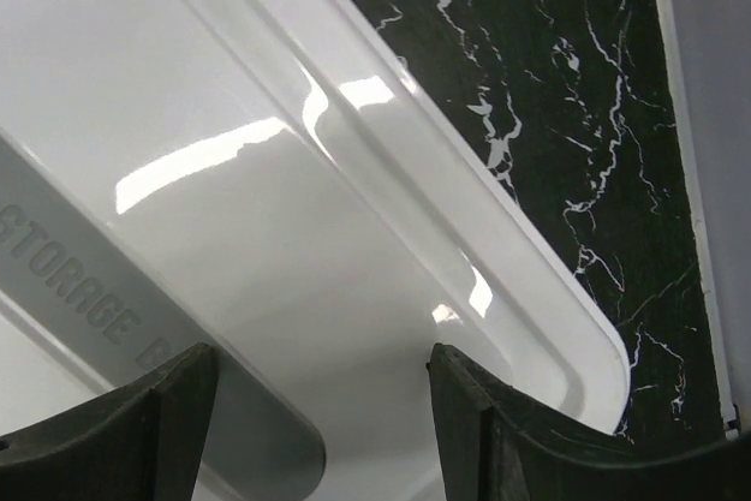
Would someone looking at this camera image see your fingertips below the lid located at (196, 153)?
yes
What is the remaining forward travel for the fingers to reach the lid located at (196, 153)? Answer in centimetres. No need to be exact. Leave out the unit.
4
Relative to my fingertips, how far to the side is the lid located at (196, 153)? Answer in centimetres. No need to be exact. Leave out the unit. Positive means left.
4
